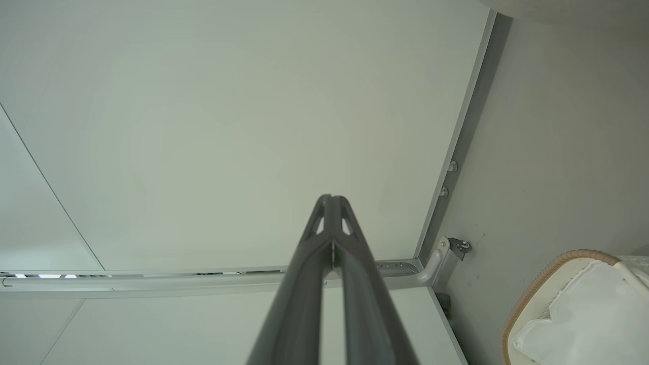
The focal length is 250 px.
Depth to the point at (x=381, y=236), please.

89.7 cm

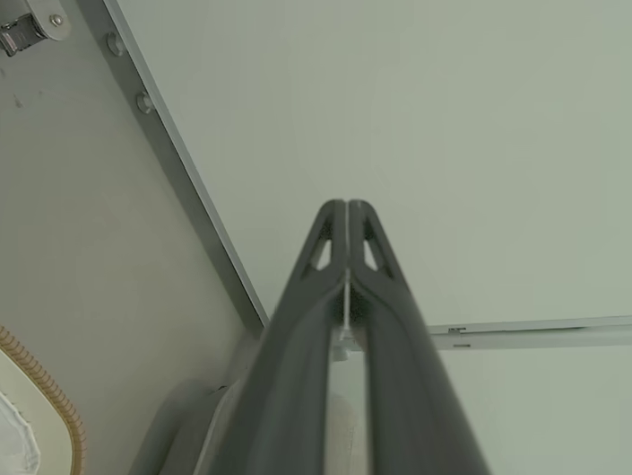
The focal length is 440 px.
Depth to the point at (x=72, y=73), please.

62.3 cm

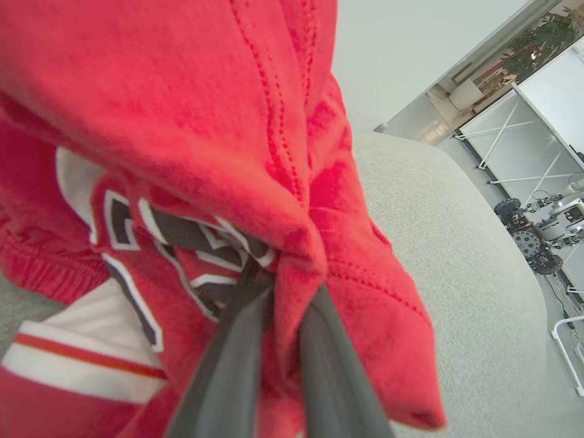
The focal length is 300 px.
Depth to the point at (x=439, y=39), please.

80.0 cm

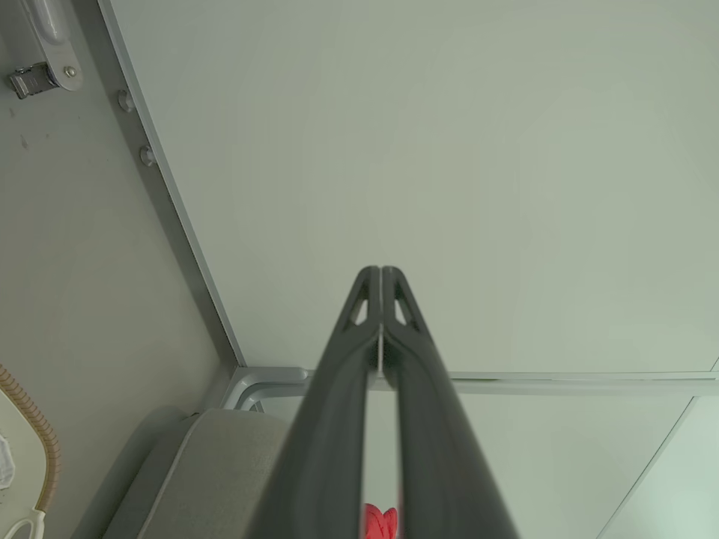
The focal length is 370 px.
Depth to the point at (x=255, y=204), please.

68.7 cm

